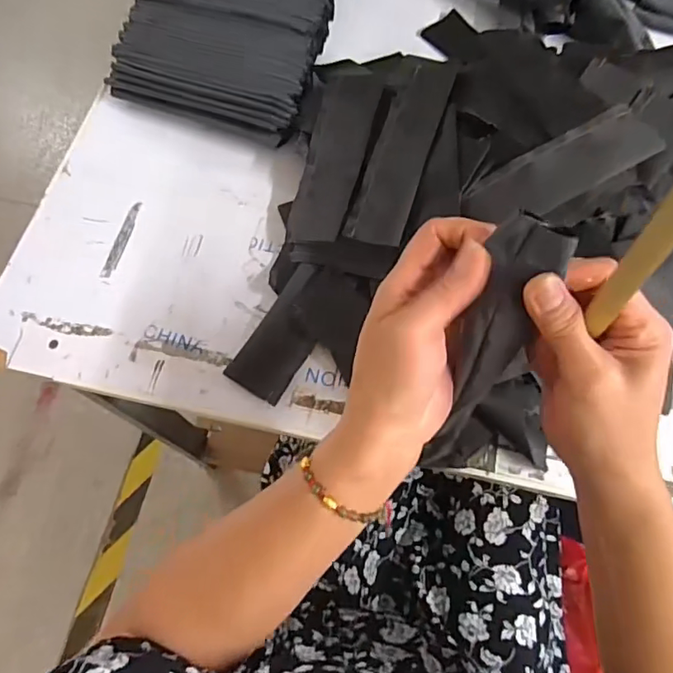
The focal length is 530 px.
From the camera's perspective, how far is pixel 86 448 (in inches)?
47.52

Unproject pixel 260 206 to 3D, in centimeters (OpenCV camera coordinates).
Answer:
(-7.2, -12.3, 49.7)

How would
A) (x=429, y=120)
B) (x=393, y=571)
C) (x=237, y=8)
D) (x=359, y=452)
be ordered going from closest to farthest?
(x=359, y=452)
(x=429, y=120)
(x=237, y=8)
(x=393, y=571)

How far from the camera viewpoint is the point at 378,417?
281 mm

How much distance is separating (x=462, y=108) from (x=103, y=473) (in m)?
1.104

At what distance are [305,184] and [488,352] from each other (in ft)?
0.854

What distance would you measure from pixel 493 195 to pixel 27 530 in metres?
1.214

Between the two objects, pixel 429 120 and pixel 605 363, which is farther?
pixel 429 120

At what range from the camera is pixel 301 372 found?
0.439 m

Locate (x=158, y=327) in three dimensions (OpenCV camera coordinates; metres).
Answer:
(-0.152, -0.009, 0.456)

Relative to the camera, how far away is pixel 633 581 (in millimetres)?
308

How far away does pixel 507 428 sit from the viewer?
1.299 ft

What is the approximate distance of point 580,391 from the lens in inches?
10.52

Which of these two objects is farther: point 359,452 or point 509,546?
point 509,546

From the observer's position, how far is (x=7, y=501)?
1164mm

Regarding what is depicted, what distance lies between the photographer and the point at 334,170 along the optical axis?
476 millimetres

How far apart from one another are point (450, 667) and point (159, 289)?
15.97 inches

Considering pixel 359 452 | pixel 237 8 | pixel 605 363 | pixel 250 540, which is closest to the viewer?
pixel 605 363

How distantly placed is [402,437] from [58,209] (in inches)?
15.71

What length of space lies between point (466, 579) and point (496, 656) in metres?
0.069

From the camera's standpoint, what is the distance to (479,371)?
1.000 ft

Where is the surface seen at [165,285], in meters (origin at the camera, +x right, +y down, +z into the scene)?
(-0.151, -0.046, 0.470)

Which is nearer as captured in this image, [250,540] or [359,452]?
[359,452]
